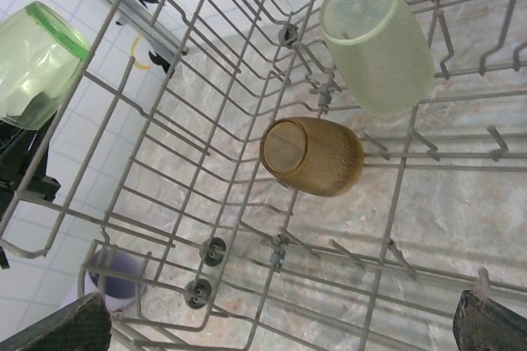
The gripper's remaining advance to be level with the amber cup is 19.6 cm.
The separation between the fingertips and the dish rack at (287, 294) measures 29.1 cm.
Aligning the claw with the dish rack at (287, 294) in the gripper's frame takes 0.9 cm to the right and 19.7 cm down.
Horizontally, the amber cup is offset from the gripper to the right.
